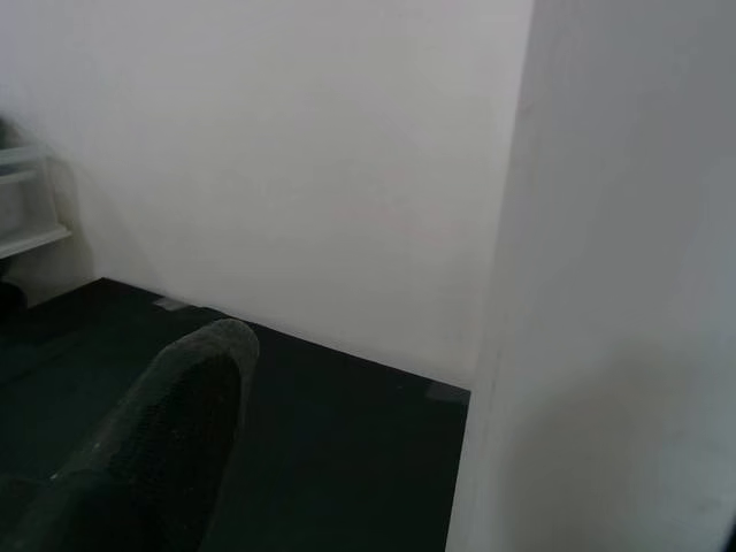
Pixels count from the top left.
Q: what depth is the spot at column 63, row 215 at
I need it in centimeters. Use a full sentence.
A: In camera coordinates, the spot at column 63, row 215 has a depth of 77.4 centimetres.
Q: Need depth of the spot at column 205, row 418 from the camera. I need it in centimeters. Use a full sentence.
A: The distance between the camera and the spot at column 205, row 418 comes out to 7.6 centimetres.
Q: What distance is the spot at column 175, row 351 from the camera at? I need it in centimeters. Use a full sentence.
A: The spot at column 175, row 351 sits 8.1 centimetres from the camera.
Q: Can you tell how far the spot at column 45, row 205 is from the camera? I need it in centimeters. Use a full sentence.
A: Judging by eye, the spot at column 45, row 205 is 77.0 centimetres from the camera.
